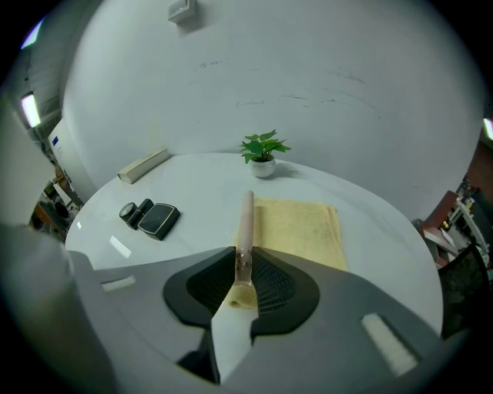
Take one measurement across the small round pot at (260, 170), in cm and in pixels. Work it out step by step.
Actual size ≈ 5.0 cm
Edges: (251, 169), (274, 166)
Size in the image = sqrt((274 - 251)^2 + (169 - 166)^2) = 23 px
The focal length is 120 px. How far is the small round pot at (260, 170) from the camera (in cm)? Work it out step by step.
Distance from the camera = focal length * actual size / size in the image = 120 * 5.0 / 23 = 26.1 cm
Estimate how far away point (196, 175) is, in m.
0.32
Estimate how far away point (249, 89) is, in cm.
28.5
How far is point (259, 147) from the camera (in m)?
0.23
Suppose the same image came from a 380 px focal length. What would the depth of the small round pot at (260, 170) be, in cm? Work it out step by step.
Distance from the camera = focal length * actual size / size in the image = 380 * 5.0 / 23 = 82.6 cm
